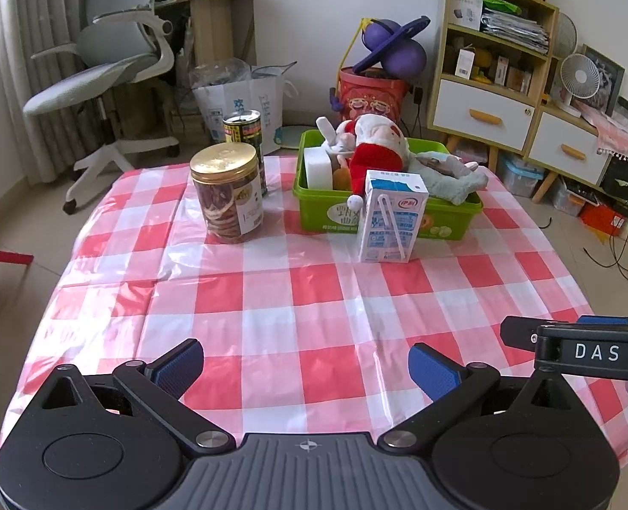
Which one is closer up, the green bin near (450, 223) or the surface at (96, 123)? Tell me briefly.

Pretty sure it's the green bin near (450, 223).

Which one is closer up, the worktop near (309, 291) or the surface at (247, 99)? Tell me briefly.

Pretty sure it's the worktop near (309, 291).

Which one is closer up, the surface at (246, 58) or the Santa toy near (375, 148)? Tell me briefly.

Pretty sure it's the Santa toy near (375, 148).

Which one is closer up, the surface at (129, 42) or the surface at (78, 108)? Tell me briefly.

Pretty sure it's the surface at (129, 42).

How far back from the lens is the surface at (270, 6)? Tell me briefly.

Around 107.5 cm.

